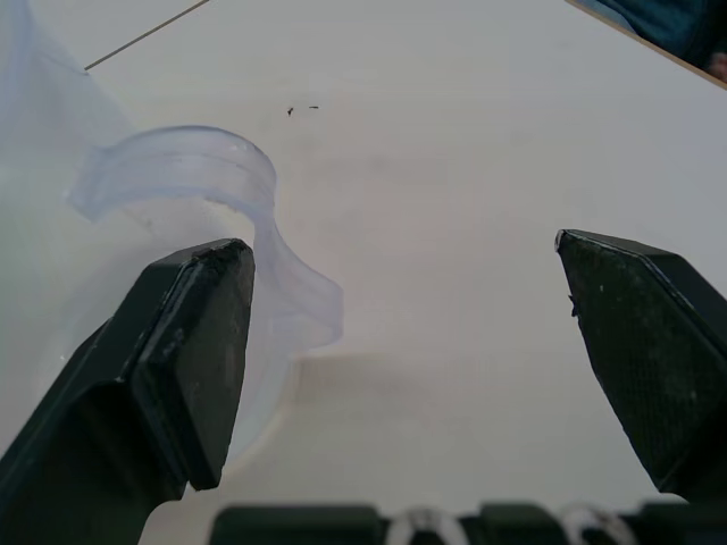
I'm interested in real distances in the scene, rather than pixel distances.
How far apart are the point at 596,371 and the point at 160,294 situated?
0.078 meters

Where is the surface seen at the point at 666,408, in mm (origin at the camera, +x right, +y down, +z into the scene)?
(44, 21, 64)

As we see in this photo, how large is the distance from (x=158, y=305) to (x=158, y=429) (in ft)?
0.054

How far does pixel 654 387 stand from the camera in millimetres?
67

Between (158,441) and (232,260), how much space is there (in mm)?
35

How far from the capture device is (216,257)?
79 millimetres

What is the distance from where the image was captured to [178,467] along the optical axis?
0.063 meters

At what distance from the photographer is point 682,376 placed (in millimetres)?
61

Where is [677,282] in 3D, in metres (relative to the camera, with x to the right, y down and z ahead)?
(0.047, 0.002, 0.066)

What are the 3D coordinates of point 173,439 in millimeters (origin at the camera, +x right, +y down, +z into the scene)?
(-26, 23, 60)

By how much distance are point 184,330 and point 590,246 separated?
0.247ft

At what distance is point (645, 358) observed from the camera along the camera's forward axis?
0.069 m

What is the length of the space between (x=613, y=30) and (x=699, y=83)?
6.4 centimetres

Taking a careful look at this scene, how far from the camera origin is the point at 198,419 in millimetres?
63

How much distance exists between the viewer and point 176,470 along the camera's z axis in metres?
0.063

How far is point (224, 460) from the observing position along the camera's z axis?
0.236 feet

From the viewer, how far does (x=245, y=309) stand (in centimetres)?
9.3
